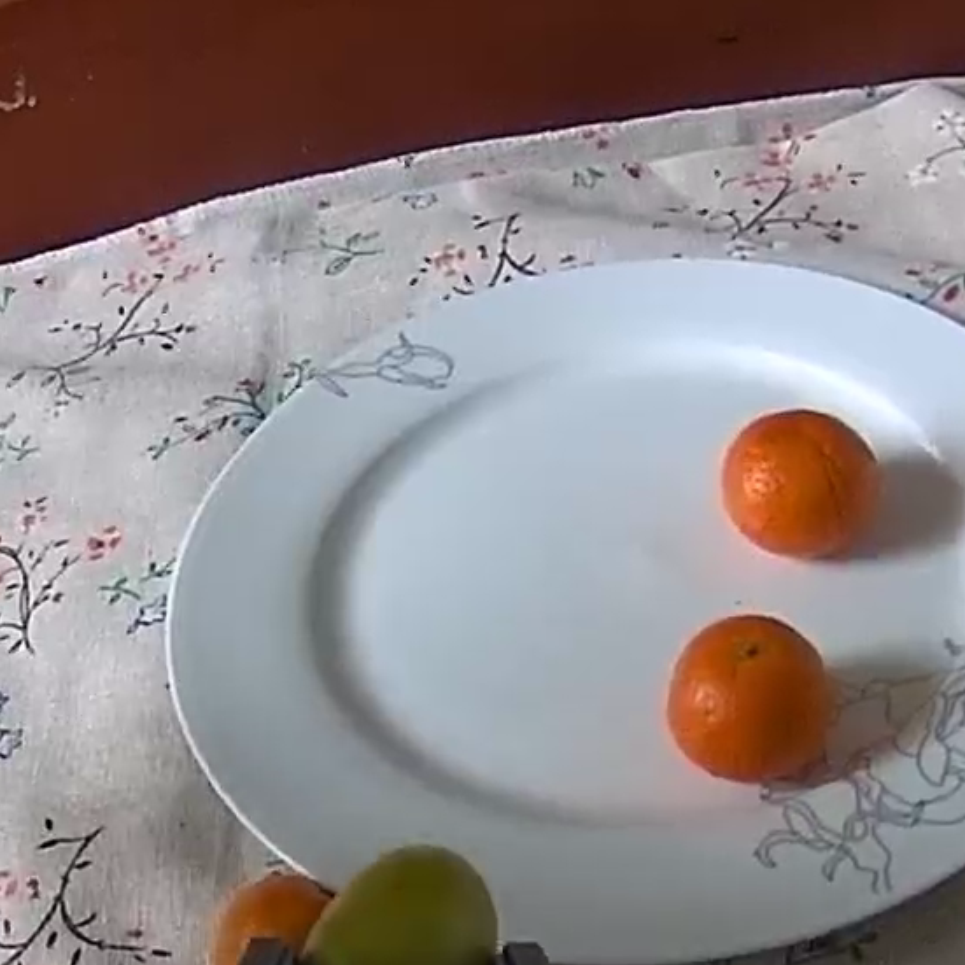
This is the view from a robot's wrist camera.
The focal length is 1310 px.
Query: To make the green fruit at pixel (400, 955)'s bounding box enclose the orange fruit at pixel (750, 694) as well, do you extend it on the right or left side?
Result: right
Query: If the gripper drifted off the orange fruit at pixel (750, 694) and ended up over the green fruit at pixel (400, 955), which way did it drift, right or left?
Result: left
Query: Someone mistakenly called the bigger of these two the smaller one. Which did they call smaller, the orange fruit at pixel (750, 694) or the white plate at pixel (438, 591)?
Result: the white plate
